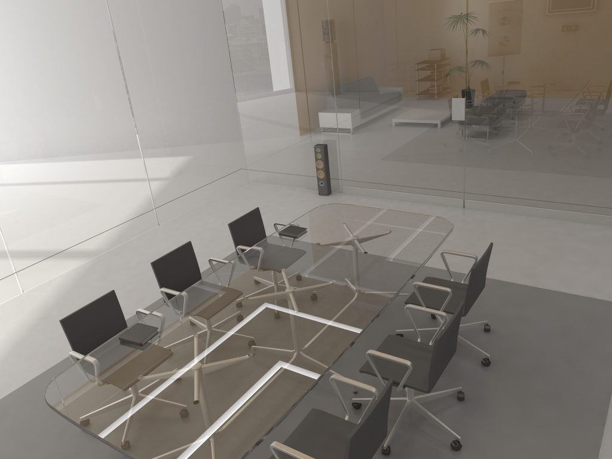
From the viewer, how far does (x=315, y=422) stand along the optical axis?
2.85 metres

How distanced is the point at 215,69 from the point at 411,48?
281cm

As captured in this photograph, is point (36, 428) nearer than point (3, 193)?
Yes

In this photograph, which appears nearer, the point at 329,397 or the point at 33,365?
the point at 329,397

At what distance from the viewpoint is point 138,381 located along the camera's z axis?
112 inches

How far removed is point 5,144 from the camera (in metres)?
5.20

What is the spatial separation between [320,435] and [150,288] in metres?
3.12

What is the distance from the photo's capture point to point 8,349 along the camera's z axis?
4598 mm

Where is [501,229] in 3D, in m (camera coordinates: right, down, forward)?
(2.13, 0.00, 5.78)

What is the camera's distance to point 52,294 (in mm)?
5477

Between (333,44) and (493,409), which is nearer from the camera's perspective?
(493,409)

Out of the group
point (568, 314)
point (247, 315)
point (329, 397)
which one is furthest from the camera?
point (568, 314)

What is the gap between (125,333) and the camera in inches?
127

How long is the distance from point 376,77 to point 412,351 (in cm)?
406

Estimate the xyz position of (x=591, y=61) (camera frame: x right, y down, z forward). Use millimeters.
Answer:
(2760, -1624, 5115)

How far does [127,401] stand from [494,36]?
4.95 m

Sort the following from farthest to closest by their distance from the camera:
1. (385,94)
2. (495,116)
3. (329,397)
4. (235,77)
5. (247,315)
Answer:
(235,77)
(385,94)
(495,116)
(329,397)
(247,315)

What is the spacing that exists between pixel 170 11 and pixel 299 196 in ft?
9.49

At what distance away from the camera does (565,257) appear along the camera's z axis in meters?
5.08

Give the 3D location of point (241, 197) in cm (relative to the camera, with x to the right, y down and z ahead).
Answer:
(-93, -46, 766)

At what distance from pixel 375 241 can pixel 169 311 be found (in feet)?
5.42

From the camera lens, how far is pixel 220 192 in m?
7.84

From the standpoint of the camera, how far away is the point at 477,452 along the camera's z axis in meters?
3.08
